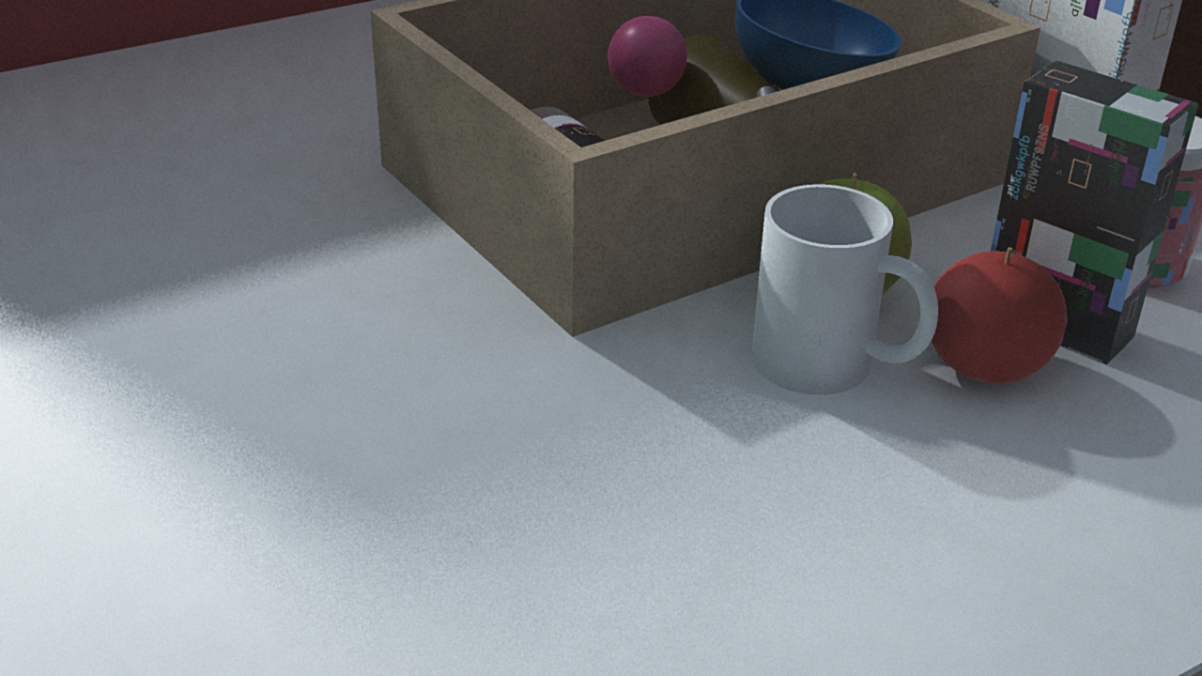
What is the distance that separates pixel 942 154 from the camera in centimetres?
101.1

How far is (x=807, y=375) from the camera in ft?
2.771

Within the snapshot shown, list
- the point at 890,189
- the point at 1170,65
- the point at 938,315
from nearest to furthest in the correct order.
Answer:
the point at 938,315 → the point at 890,189 → the point at 1170,65

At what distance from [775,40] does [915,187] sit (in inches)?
5.52

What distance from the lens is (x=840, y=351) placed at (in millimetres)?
836

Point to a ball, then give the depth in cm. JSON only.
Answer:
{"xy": [647, 55], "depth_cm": 101.8}

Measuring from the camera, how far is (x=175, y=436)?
80.9cm

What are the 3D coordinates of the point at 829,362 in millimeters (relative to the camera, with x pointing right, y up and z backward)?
(131, -14, -839)

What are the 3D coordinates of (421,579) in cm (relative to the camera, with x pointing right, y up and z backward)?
(-8.9, -11.9, -72.0)

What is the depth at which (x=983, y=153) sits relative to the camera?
1037 mm

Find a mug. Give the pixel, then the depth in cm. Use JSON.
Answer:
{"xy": [829, 290], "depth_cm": 81.1}

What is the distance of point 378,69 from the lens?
1.022m

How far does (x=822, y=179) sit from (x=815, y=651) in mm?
369

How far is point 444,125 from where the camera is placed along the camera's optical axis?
3.145 ft

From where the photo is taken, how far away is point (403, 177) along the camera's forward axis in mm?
1045

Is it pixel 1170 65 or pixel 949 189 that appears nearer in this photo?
pixel 949 189

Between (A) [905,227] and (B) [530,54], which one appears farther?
(B) [530,54]

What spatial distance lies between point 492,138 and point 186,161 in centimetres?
28.9

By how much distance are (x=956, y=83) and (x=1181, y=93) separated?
0.531 m
